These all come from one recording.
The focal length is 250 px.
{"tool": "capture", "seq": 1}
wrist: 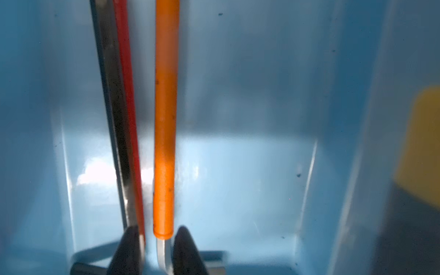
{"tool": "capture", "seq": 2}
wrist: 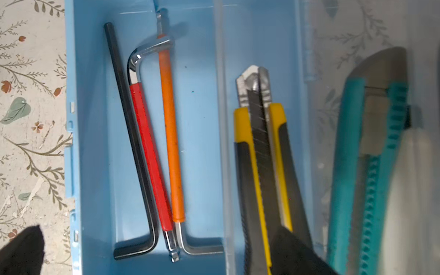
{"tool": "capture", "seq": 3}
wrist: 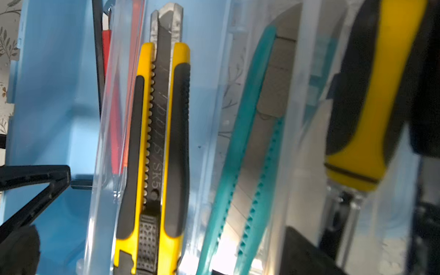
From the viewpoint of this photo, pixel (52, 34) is 17.6 centimeters away.
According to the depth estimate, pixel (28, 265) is 8.1 centimeters from the camera.
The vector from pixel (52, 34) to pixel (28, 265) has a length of 17.2 centimeters.
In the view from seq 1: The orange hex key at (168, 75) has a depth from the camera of 11.1 centimeters.
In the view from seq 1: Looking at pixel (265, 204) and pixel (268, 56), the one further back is pixel (265, 204).
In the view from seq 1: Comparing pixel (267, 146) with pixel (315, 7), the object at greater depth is pixel (267, 146).
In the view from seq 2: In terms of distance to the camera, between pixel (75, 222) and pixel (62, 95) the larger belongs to pixel (62, 95).
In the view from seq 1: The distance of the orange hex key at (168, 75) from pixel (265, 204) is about 9.1 centimeters.
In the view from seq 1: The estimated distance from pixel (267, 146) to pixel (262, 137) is 0.6 centimeters.
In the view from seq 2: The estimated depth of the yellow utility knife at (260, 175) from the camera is 15.4 centimeters.
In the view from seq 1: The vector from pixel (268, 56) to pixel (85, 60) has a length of 8.8 centimeters.
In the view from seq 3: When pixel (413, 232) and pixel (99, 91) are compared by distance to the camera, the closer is pixel (413, 232).
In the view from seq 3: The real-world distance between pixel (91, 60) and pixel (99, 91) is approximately 3.2 centimeters.
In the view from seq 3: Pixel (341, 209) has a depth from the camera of 10.4 centimeters.
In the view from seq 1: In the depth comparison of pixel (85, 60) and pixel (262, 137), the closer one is pixel (85, 60).
